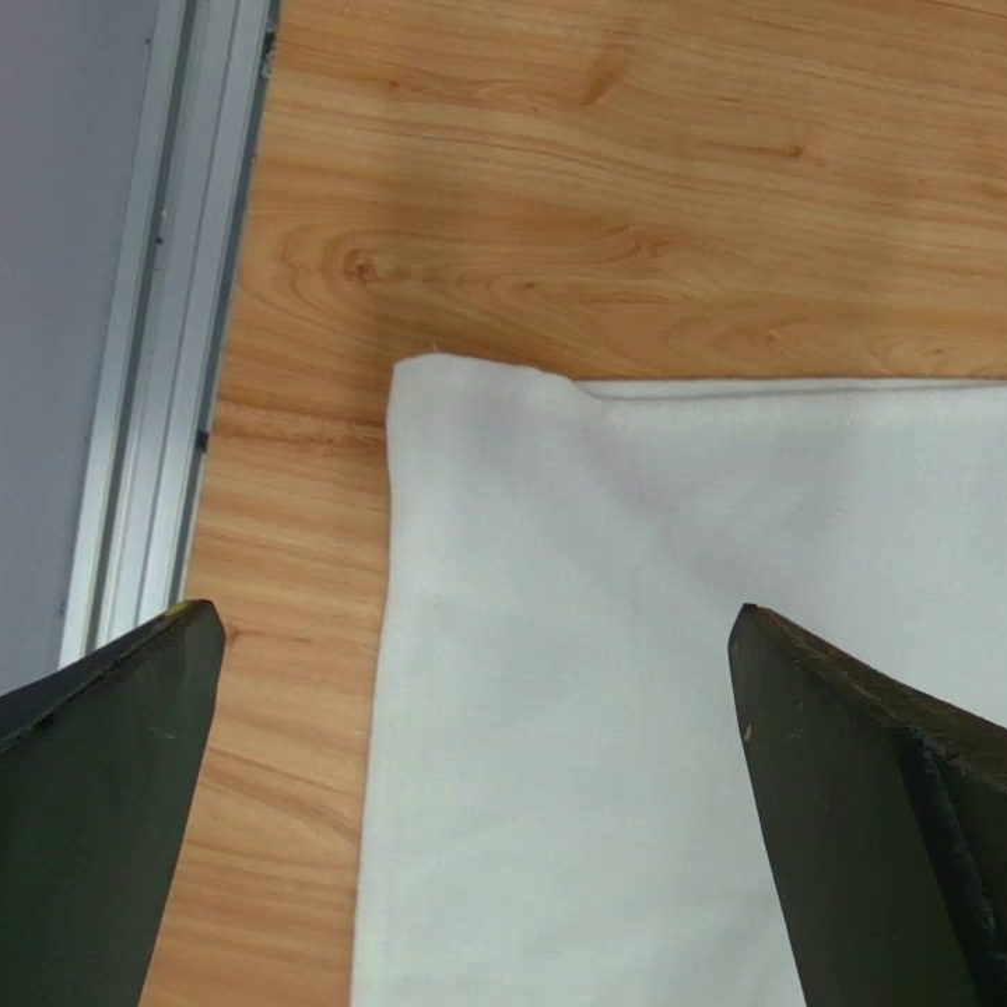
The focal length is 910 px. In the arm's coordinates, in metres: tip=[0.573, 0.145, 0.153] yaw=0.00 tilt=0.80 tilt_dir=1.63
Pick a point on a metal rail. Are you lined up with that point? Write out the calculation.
Metal rail: at (162, 316)
Spot straight below the gripper: (505, 543)
Offset right in the image ~ -0.118 m
Offset up in the image ~ 0.073 m
Image right, in the arm's axes = (cos(yaw), sin(yaw)) = (cos(0.00), sin(0.00)) = (1.000, 0.000)
Image up, in the arm's axes = (-sin(yaw), cos(yaw)) = (0.000, 1.000)
Move = offset right * image right + offset up * image up = -0.118 * (1.000, 0.000) + 0.073 * (0.000, 1.000) = (-0.118, 0.073) m
Target = tip + move = (0.573, 0.145) + (-0.118, 0.073) = (0.455, 0.218) m
Distance to move = sqrt((-0.118)**2 + 0.073**2) = 0.139 m
Lined up (within 0.02 m)? 0.139 >= 0.02, so no
